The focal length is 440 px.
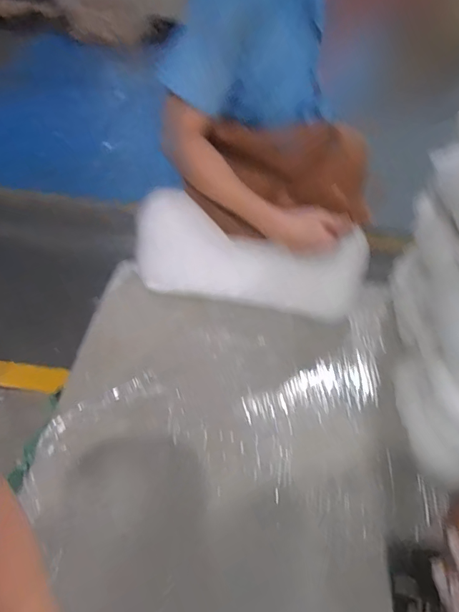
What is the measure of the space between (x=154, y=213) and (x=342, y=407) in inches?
20.74

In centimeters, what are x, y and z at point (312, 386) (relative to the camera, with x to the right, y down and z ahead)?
(15.4, 14.8, 80.4)

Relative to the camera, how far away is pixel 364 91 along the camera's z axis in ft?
2.706

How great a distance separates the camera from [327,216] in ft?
2.686

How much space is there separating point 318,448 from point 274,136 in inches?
22.28

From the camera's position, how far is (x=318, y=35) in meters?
0.738

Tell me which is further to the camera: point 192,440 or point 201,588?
point 192,440

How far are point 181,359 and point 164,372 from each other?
4.3cm

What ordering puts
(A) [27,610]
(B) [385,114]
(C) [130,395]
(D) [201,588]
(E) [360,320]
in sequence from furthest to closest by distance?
(E) [360,320]
(B) [385,114]
(C) [130,395]
(D) [201,588]
(A) [27,610]

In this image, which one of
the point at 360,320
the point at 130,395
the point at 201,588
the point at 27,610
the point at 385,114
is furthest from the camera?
the point at 360,320

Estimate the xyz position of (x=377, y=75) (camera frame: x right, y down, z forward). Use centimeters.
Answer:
(27.1, -42.4, 80.2)

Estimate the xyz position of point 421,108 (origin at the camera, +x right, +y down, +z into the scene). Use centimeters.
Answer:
(37.3, -38.4, 84.7)

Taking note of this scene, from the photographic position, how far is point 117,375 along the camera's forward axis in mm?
791

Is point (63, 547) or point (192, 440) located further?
point (192, 440)

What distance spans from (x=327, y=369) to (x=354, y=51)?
0.577 m

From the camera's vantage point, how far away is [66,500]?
645mm

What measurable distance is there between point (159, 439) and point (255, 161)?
534 millimetres

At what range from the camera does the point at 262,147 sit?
0.811 metres

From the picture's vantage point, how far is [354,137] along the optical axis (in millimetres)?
873

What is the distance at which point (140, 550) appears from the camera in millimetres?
620

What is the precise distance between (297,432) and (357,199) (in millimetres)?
446

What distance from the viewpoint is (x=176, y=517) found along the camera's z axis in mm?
657

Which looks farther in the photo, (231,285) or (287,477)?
(231,285)
